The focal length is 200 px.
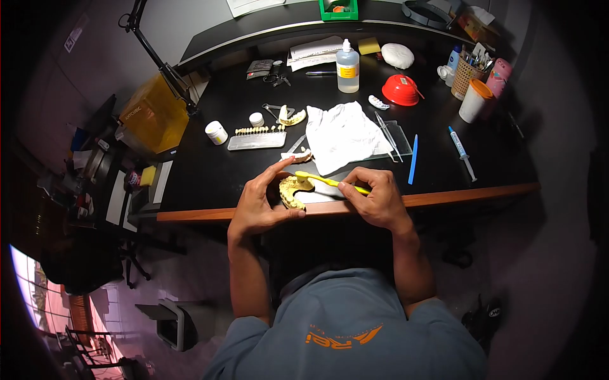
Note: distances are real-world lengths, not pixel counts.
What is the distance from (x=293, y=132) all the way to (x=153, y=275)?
5.334 ft

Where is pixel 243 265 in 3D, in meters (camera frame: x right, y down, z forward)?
(-0.115, 0.130, 0.338)

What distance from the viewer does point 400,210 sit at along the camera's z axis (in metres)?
0.286

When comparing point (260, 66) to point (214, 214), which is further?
point (260, 66)

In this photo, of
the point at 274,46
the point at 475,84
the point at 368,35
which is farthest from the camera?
the point at 274,46

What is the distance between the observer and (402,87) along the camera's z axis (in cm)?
41.6

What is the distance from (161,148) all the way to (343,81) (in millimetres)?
839

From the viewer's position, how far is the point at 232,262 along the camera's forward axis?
335 mm

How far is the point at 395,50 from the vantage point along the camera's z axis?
18.85 inches

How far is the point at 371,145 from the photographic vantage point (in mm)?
387

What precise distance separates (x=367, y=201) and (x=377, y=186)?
0.090 ft

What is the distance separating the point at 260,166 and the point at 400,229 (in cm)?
31.2

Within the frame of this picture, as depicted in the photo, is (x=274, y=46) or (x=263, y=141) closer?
(x=263, y=141)

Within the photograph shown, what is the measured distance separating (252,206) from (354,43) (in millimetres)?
703

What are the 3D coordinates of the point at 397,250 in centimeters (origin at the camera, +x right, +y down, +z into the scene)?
(17.3, 10.1, 32.5)

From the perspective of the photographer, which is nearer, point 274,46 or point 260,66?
point 260,66

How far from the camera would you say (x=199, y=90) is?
2.301 feet

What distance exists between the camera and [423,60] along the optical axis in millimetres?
495

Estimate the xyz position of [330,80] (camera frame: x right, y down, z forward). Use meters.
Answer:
(0.080, -0.363, 0.527)

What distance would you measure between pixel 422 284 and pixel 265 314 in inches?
13.68

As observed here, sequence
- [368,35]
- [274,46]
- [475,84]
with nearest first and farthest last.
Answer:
[475,84]
[368,35]
[274,46]

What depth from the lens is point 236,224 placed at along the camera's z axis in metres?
0.323

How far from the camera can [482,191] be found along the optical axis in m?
0.310
